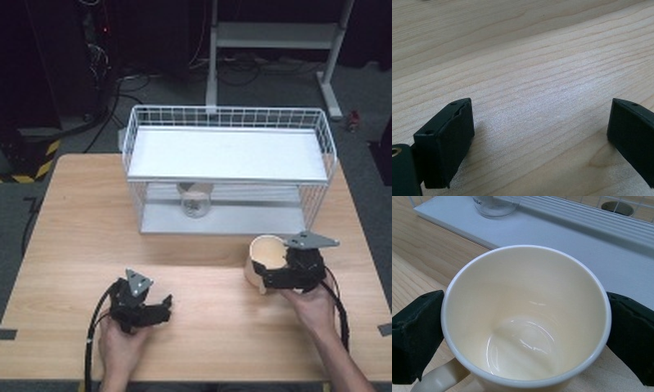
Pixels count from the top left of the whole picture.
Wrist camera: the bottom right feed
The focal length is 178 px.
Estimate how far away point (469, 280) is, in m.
0.10
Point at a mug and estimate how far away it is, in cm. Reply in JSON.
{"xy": [526, 297], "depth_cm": 13.9}
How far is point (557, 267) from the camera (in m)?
0.11
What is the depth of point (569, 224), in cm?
24.5
